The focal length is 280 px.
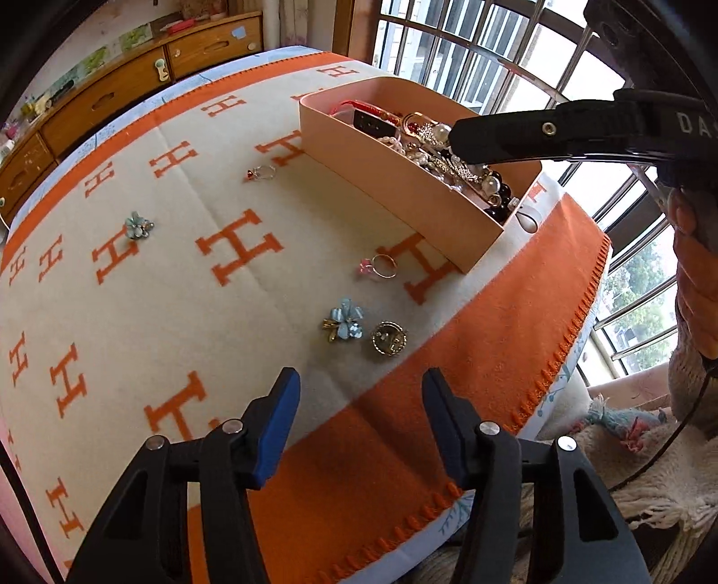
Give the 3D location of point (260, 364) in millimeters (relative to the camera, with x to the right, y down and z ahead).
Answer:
(-51, 31, 136)

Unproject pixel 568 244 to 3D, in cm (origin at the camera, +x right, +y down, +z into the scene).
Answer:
(19.8, -5.7, 19.9)

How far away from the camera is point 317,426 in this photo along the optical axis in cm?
12.7

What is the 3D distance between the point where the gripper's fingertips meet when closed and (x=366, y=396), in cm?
1.4

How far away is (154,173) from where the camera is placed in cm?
18.6

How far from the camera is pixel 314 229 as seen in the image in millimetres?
172

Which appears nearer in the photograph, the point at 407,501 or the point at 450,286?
the point at 407,501

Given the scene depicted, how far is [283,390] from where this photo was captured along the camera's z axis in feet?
0.322

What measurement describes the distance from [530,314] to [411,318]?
0.292 ft

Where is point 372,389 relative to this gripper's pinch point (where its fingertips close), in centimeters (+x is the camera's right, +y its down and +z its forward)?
(0.8, 0.9, 0.6)

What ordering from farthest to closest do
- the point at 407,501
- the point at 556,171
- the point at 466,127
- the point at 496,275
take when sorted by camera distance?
1. the point at 556,171
2. the point at 496,275
3. the point at 407,501
4. the point at 466,127

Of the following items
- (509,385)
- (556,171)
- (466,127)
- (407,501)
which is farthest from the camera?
(556,171)

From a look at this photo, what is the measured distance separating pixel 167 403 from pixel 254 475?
97mm

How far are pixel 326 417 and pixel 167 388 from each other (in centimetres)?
9.2

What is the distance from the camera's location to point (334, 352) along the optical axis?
0.143 meters

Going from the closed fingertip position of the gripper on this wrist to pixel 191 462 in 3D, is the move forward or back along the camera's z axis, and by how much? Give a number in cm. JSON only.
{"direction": "back", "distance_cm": 6.7}

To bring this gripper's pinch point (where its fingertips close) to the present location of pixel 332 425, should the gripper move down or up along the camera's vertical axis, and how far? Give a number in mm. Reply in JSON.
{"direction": "down", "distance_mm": 25}

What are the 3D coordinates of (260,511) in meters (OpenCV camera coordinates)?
(-0.049, 0.105, 0.105)

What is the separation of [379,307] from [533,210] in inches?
7.19

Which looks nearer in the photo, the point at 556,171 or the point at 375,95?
the point at 375,95

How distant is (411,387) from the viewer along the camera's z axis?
139mm

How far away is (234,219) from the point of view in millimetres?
170

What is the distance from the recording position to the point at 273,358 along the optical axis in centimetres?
13.8

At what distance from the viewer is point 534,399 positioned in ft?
0.458

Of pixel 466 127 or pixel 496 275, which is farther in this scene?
pixel 496 275

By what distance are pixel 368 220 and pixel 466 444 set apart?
0.149 m

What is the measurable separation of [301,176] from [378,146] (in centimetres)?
7.0
